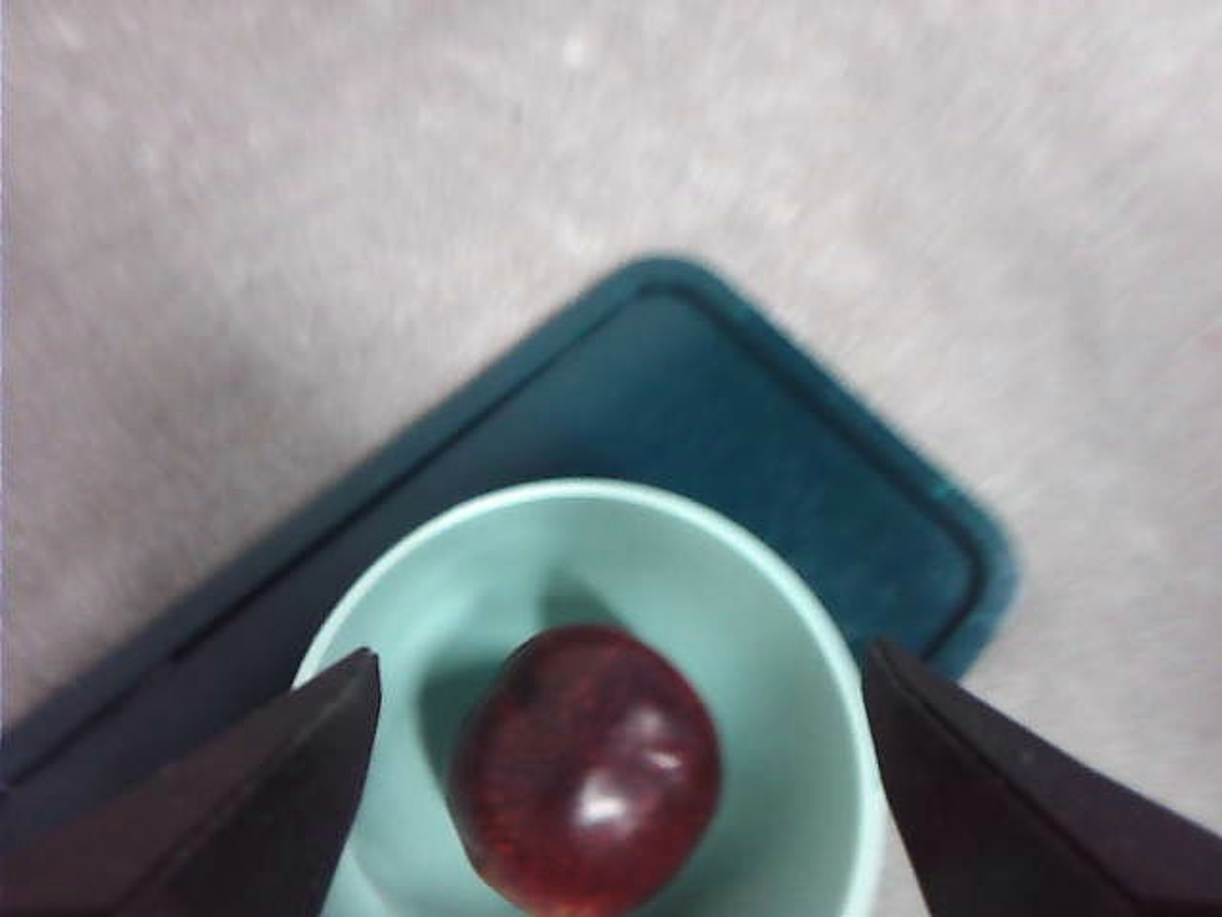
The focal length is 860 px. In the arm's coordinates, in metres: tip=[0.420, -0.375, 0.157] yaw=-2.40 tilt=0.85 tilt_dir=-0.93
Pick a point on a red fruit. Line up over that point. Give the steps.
Red fruit: pixel (583, 788)
Spot straight below the gripper: (600, 742)
Gap right in the picture ≈ -0.003 m
Gap up in the picture ≈ -0.008 m
Picture right, in the arm's axes = (cos(yaw), sin(yaw)) = (cos(-2.40), sin(-2.40)) = (-0.737, -0.675)
Picture up, in the arm's axes = (-sin(yaw), cos(yaw)) = (0.675, -0.737)
Move = gap right × picture right + gap up × picture up = -0.003 × (-0.737, -0.675) + (-0.008) × (0.675, -0.737) = (-0.003, 0.008) m
Goal = tip + move = (0.420, -0.375) + (-0.003, 0.008) = (0.417, -0.367) m
Distance to move = √((-0.003)² + 0.008²) = 0.009 m
Lined up before moving (within 0.02 m)? 0.009 < 0.02, so yes
